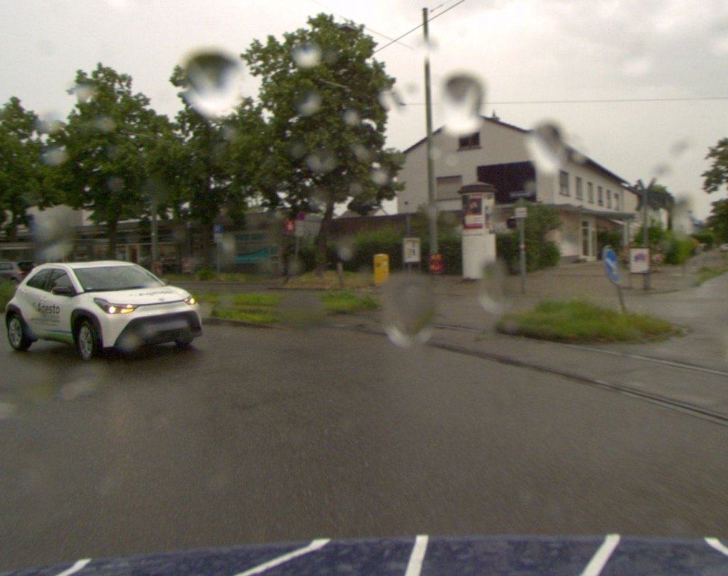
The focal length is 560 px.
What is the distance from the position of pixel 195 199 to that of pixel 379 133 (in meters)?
10.4

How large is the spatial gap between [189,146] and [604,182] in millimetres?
29652

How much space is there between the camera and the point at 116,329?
8.76m

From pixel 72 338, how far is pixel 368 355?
457 cm

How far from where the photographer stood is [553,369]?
291 inches

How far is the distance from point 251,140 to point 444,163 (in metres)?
12.8

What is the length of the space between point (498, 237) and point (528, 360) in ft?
64.8

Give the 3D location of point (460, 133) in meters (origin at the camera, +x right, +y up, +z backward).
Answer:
(5.87, 9.21, -32.87)

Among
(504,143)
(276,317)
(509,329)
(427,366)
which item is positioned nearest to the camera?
(427,366)

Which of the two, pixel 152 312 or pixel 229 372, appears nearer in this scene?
pixel 229 372

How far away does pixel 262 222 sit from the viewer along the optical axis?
3640 centimetres

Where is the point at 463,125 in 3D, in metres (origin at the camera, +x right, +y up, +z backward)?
(6.01, 9.68, -32.67)

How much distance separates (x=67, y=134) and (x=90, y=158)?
370 cm

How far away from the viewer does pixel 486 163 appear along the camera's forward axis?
105 ft

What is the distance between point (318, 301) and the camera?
627 inches

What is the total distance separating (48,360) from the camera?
33.7 ft

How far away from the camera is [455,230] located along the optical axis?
3145 centimetres

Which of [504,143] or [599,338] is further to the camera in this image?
[504,143]

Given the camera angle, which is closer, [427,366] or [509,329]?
[427,366]

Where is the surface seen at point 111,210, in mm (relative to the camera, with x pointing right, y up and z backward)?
(-14792, 4644, -35169)

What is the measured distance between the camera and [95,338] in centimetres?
867

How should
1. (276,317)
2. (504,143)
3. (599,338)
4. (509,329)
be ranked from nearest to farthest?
(599,338) < (509,329) < (276,317) < (504,143)

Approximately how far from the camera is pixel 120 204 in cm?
3462
